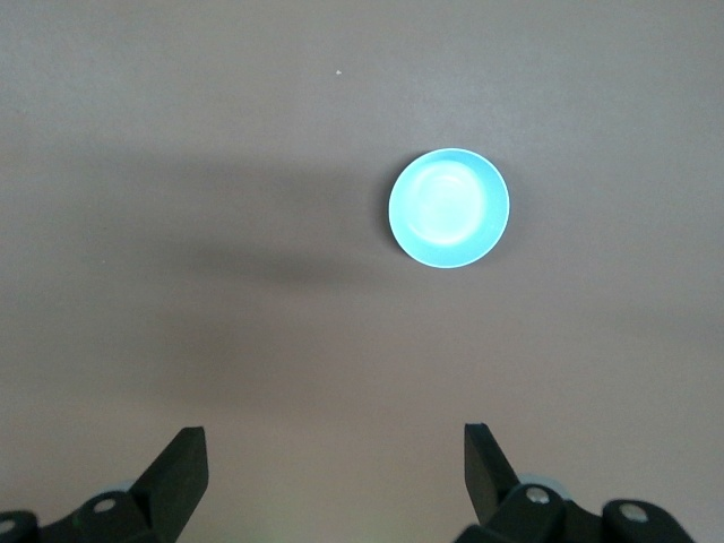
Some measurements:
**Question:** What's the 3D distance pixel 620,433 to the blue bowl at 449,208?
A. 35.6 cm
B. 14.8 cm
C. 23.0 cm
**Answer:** A

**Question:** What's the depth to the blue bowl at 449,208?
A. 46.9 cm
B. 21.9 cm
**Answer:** A

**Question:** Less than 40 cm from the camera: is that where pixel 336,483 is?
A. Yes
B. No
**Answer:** B

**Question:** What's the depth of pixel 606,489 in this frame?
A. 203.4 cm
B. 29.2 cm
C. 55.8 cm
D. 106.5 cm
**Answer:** C

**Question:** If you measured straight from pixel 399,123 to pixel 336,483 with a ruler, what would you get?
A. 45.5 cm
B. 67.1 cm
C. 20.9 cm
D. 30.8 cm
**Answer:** A

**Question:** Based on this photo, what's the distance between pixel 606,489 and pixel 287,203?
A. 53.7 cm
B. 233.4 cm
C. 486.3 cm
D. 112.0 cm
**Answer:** A

